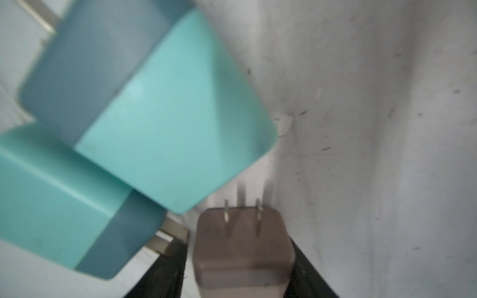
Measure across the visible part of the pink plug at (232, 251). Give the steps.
True size ≈ 4.1 cm
Endpoints: (192, 251), (294, 251)
Apparent size = 294 - 192 = 102 px
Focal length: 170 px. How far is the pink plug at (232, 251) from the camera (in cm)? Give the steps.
Depth = focal length × true size / apparent size = 170 × 4.1 / 102 = 6.8 cm
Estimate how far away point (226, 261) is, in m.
0.063
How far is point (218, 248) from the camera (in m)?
0.066
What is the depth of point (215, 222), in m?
0.075
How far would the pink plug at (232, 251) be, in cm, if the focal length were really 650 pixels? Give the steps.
Depth = focal length × true size / apparent size = 650 × 4.1 / 102 = 26.1 cm
